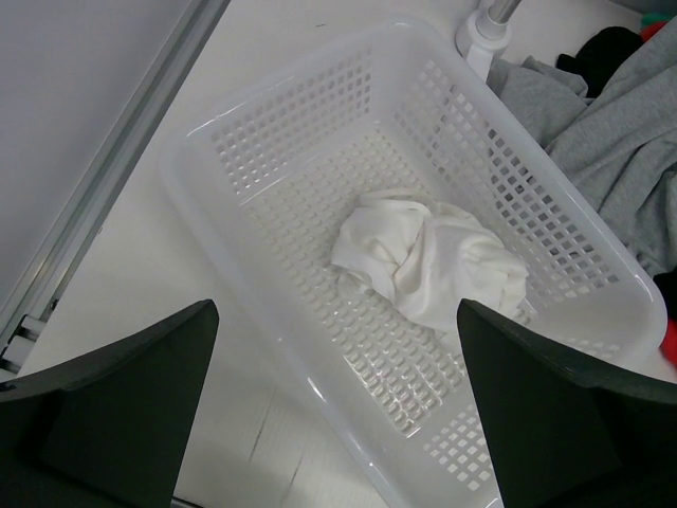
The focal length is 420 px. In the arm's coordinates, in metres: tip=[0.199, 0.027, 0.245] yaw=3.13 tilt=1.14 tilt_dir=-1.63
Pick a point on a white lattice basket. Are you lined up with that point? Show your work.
White lattice basket: pixel (384, 110)
Spot straight below the gripper: (314, 344)
Offset right in the image ≈ 0.067 m
Offset up in the image ≈ 0.234 m
Image right, in the arm's axes = (cos(yaw), sin(yaw)) = (cos(3.13), sin(3.13)) = (-1.000, 0.012)
Image up, in the arm's axes = (-sin(yaw), cos(yaw)) = (-0.012, -1.000)
Move = offset right · image right + offset up · image up = 0.067 · (-1.000, 0.012) + 0.234 · (-0.012, -1.000) = (-0.070, -0.233) m
Target = tip + move = (0.199, 0.027) + (-0.070, -0.233) = (0.129, -0.206) m
Distance to move = √((-0.070)² + (-0.233)²) = 0.243 m
Lined up (within 0.02 m)? 0.243 ≥ 0.02, so no
